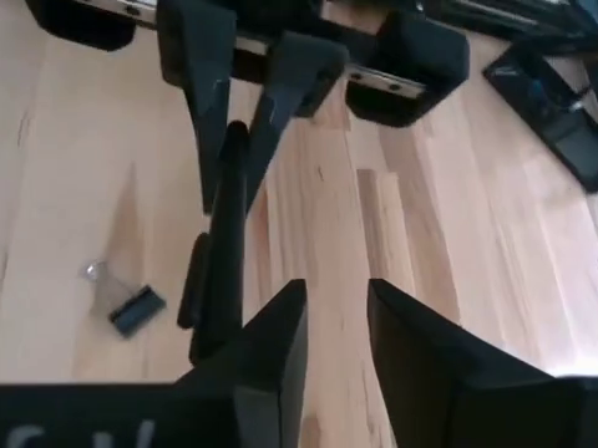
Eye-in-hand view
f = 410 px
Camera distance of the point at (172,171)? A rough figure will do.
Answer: 0.31 meters
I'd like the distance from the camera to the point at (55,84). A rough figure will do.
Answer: 0.30 meters
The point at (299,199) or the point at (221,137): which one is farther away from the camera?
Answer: the point at (299,199)
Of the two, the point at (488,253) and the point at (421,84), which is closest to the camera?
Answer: the point at (421,84)
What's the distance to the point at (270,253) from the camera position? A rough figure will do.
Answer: 0.32 meters
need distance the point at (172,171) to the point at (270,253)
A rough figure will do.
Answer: 0.10 meters
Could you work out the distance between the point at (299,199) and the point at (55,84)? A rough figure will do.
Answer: 0.21 meters
